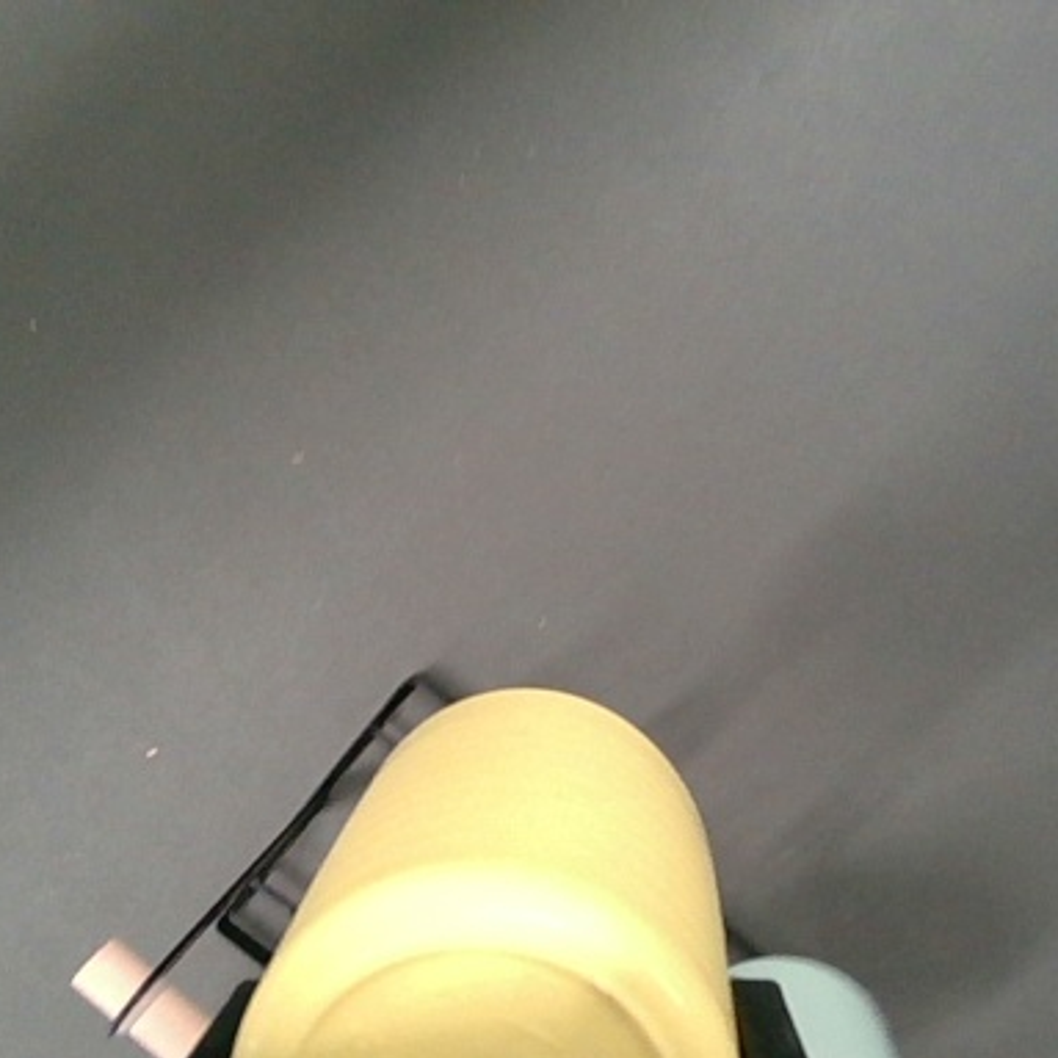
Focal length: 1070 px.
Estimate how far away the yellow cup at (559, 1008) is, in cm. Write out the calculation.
Actual size ≈ 5.4 cm
Edges: (252, 1008), (730, 1008)
Size in pixels = 730 − 252 = 478 px
Depth = focal length × actual size ÷ size in pixels = 1070 × 5.4 ÷ 478 = 12.1 cm
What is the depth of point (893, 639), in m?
0.41
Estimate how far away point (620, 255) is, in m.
0.39
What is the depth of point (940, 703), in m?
0.41
